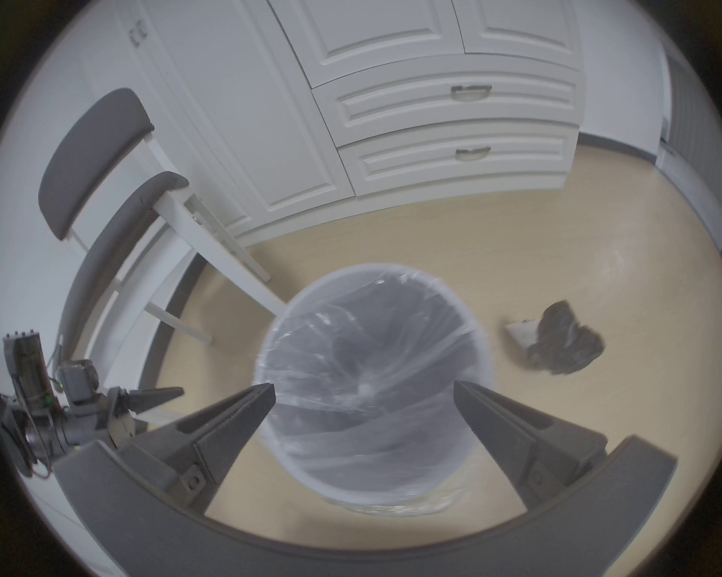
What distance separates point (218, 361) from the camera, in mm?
Approx. 544 mm.
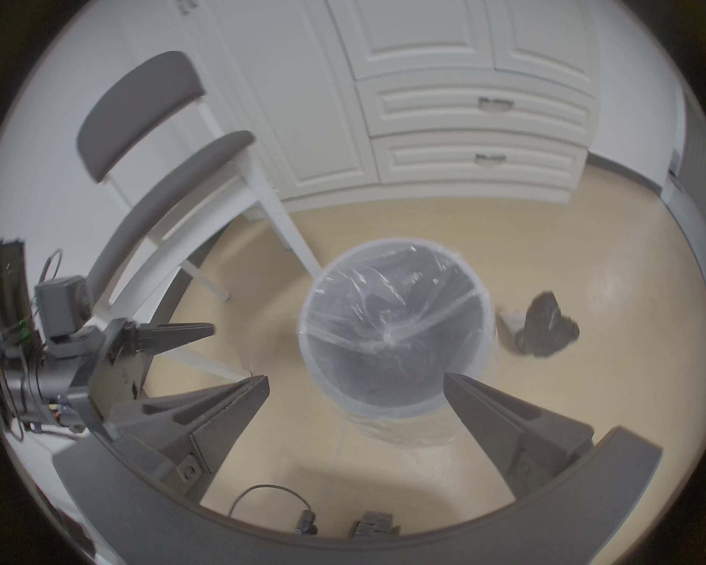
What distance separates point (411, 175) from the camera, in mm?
Approx. 621 mm.
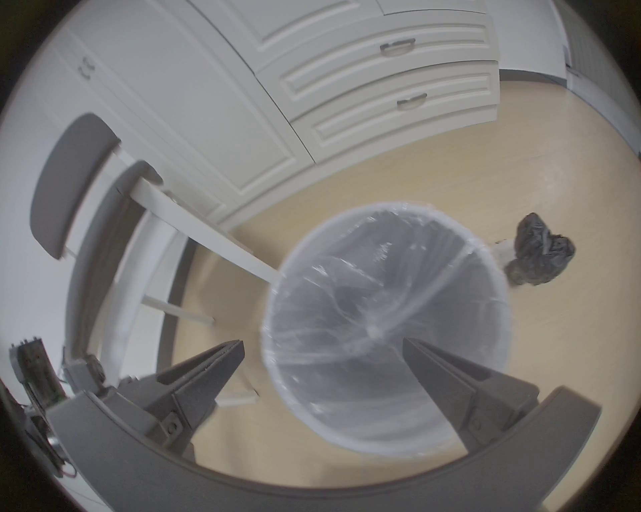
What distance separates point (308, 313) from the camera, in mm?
Approx. 196 mm.
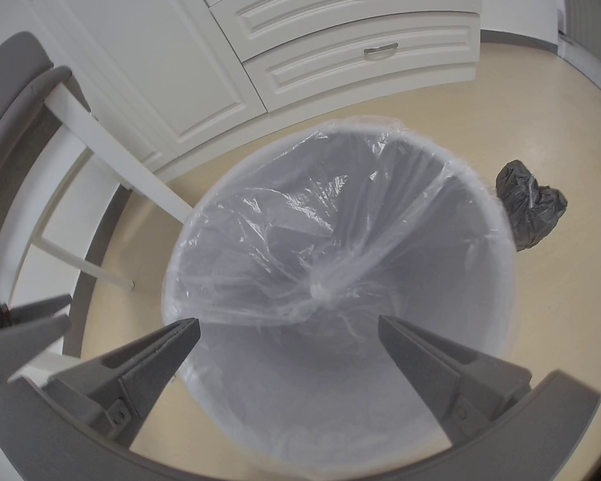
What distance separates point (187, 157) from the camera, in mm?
Approx. 667 mm.
